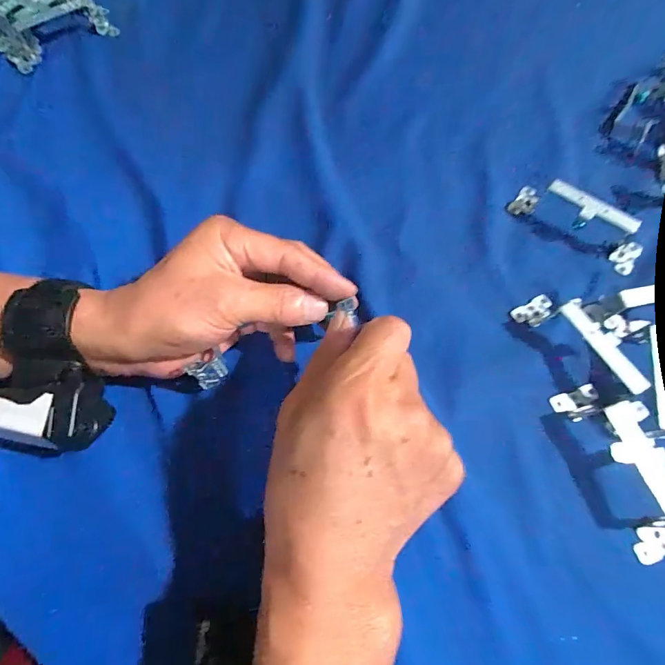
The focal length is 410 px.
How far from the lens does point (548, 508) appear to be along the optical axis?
0.26m

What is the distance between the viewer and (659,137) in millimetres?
368

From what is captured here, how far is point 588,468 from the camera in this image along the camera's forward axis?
0.26m

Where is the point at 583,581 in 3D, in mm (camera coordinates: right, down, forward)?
(149, 147, 241)

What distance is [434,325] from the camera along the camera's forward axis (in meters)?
0.30

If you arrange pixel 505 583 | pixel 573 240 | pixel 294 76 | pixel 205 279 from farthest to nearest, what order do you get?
pixel 294 76
pixel 573 240
pixel 505 583
pixel 205 279

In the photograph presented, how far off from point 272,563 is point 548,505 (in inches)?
7.31

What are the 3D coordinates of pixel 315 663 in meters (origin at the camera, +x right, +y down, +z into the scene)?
(-0.006, 0.126, 0.155)

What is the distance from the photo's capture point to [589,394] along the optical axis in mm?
278

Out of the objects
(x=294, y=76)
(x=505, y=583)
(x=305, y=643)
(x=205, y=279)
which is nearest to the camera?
(x=305, y=643)

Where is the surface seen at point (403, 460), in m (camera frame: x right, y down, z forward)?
(0.029, 0.052, 0.166)

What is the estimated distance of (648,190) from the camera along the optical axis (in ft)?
1.16

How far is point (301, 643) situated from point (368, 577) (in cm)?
3.5

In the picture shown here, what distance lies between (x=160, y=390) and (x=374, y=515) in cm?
17.2

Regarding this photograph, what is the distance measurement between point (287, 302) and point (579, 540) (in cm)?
23.0

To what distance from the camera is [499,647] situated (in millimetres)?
236

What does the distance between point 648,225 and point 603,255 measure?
6.0 centimetres

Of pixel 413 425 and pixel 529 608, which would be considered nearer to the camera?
pixel 413 425

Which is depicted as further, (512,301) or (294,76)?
(294,76)

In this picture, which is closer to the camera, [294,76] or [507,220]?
[507,220]

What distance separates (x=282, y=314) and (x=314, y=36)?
18.24 inches

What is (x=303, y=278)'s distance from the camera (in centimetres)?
23.7

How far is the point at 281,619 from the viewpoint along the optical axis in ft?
0.53
